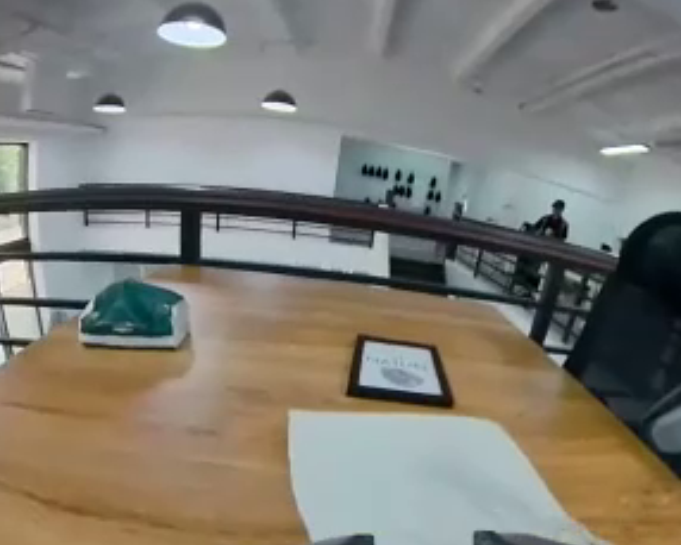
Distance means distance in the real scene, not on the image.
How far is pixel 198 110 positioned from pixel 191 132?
1.401ft

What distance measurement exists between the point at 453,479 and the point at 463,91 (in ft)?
24.696

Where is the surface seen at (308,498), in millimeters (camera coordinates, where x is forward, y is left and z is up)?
(282, 37, -198)

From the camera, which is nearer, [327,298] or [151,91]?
[327,298]

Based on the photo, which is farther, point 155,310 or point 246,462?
point 155,310

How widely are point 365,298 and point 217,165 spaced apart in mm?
7149

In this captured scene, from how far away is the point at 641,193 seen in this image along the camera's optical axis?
5.561 metres

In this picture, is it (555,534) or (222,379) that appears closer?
(555,534)

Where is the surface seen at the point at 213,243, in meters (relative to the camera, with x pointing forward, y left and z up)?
(7.174, 2.463, 0.596)

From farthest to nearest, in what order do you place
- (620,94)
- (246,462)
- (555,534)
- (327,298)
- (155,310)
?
1. (620,94)
2. (327,298)
3. (155,310)
4. (246,462)
5. (555,534)

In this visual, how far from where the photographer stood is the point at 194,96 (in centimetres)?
675.5

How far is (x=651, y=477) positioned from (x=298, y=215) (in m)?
1.127

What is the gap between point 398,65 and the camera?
6.367 meters

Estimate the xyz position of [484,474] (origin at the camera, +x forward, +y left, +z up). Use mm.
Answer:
(300, -141, -202)

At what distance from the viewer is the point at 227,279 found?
1.013m

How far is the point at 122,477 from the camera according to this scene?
0.980 ft

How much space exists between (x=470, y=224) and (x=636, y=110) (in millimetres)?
5927

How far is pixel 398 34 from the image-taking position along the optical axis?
18.252ft

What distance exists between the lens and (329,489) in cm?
28.9

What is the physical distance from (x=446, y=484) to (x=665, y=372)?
0.466m

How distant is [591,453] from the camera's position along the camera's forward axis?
14.29 inches

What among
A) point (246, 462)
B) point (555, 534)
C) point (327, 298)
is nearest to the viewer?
point (555, 534)

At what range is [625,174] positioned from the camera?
20.257 ft
